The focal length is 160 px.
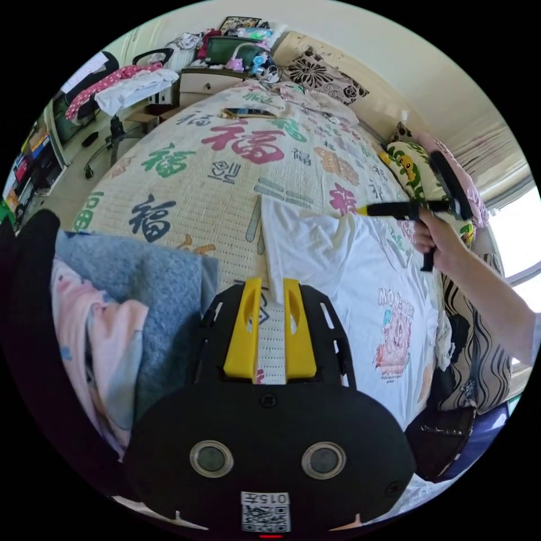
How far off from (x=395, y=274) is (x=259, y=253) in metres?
0.54

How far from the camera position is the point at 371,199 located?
564mm

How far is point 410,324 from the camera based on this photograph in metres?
0.49

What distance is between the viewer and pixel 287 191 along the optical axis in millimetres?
381

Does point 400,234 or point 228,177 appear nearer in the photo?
point 228,177

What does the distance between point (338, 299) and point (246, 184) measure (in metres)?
0.36

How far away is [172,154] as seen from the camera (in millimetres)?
278

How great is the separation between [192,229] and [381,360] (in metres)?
0.61

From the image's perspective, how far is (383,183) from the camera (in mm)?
710

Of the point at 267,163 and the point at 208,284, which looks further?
the point at 267,163

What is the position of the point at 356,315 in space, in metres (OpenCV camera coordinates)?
(0.223, 0.102, 0.387)

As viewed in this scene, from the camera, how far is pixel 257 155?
375 mm

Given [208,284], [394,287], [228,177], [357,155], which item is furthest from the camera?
[357,155]

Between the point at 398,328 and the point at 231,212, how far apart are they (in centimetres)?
63.9

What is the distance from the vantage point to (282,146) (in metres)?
0.43

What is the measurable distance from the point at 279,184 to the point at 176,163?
0.27 meters

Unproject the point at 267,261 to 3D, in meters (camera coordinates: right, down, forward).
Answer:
(-0.012, -0.031, 0.309)

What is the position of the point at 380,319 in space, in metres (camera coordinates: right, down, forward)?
(0.332, 0.130, 0.419)

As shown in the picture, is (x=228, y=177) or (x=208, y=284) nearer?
(x=208, y=284)

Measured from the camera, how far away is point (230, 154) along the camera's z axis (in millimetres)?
341

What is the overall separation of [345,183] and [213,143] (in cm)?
48.4

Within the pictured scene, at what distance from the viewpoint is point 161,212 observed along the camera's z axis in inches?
9.62

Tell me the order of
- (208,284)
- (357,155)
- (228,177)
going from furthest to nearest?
1. (357,155)
2. (228,177)
3. (208,284)
